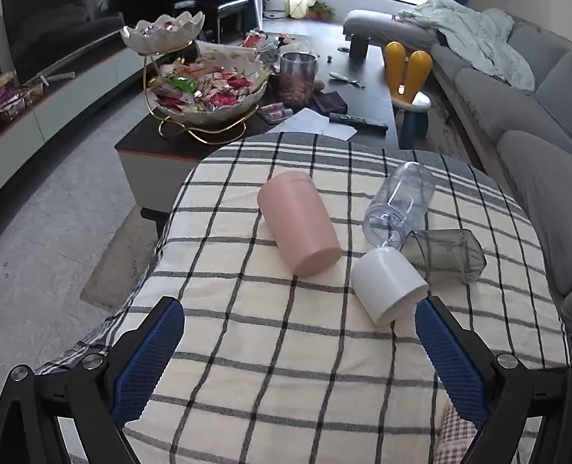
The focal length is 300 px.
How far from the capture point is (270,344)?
0.291 m

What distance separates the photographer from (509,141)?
86.6 cm

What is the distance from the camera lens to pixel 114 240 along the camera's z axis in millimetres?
968

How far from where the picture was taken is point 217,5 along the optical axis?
198.1 centimetres

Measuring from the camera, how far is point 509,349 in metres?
0.275

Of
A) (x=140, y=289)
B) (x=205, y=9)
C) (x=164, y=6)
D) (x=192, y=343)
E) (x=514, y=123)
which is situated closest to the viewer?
(x=192, y=343)

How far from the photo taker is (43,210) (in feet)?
3.422

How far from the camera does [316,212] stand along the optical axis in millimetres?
327

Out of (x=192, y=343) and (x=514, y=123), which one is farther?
(x=514, y=123)

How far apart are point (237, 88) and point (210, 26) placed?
81.94 inches

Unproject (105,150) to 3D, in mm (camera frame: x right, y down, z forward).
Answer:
(-957, -412, 1328)

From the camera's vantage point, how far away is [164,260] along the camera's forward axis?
349 millimetres

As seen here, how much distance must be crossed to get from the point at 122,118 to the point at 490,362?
196.5cm

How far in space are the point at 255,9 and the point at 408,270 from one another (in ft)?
10.852

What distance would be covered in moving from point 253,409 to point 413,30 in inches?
102.32

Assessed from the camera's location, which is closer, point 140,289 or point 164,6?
point 140,289

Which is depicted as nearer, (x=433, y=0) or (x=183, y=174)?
(x=183, y=174)

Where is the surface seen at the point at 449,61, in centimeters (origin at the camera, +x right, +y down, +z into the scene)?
(106.2, -111.1, 151.0)

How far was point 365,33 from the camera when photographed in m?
1.961

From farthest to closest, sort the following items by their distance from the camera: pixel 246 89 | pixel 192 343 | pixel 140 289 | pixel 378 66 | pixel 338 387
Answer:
pixel 378 66 → pixel 246 89 → pixel 140 289 → pixel 192 343 → pixel 338 387

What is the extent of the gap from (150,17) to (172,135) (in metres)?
1.960

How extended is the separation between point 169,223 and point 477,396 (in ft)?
1.299

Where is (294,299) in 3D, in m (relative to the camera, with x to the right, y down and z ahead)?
(0.009, 0.075, 0.326)
